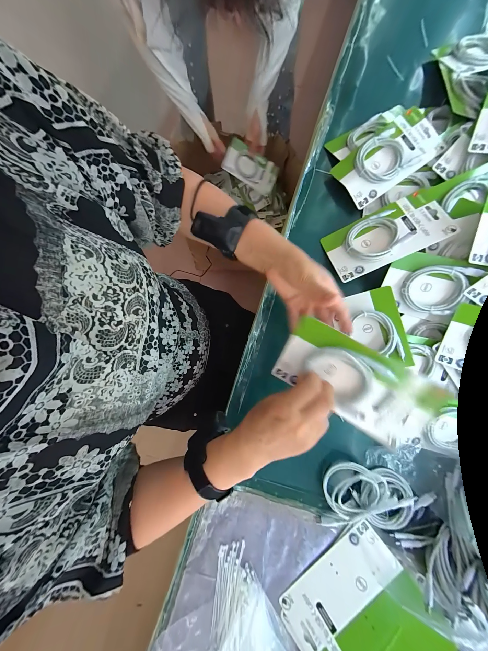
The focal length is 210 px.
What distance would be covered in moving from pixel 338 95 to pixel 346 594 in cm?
89.2

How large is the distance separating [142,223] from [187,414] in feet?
1.355

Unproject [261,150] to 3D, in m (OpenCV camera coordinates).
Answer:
(0.059, -0.591, 0.707)

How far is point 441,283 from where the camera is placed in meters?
0.344

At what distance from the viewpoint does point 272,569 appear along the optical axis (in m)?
0.326

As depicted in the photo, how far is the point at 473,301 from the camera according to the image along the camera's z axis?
1.072ft

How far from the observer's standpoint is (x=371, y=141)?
37.6cm

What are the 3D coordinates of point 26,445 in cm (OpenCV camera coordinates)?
(-15.3, 8.5, 14.7)

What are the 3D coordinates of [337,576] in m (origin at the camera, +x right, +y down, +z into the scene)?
(0.144, 0.384, 0.319)

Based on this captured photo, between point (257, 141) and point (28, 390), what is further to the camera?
point (257, 141)

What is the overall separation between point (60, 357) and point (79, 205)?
0.126m

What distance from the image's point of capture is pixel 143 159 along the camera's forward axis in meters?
0.241

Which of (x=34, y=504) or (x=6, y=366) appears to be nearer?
(x=6, y=366)

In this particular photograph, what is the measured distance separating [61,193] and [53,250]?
46 millimetres

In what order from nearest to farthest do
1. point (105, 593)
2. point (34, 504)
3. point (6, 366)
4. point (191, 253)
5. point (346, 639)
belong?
point (6, 366)
point (34, 504)
point (105, 593)
point (346, 639)
point (191, 253)

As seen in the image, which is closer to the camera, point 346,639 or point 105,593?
point 105,593

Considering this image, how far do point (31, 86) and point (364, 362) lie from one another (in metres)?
0.380

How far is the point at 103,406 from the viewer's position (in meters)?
0.203

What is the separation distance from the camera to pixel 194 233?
284 millimetres

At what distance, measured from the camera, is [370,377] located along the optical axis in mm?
248

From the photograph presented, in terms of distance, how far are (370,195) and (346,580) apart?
63.7 centimetres

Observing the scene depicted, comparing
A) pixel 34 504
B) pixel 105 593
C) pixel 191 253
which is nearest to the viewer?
pixel 34 504

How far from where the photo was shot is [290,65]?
720 mm
